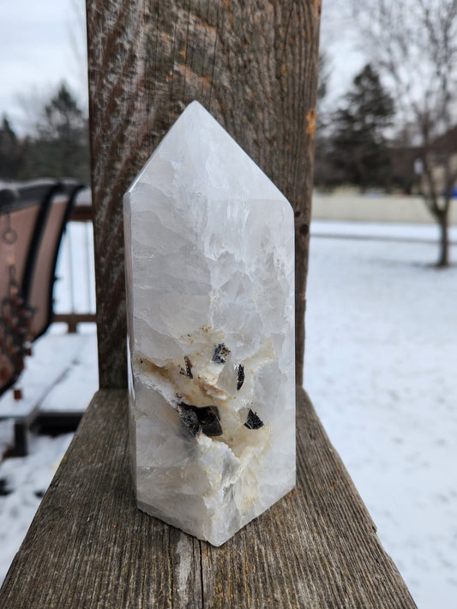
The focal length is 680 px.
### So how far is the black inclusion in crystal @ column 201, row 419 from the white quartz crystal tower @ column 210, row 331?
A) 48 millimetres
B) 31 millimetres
B) 31 millimetres

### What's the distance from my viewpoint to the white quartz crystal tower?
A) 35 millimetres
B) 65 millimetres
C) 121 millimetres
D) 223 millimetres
D) 223 millimetres

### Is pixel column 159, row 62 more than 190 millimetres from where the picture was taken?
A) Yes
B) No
A) Yes

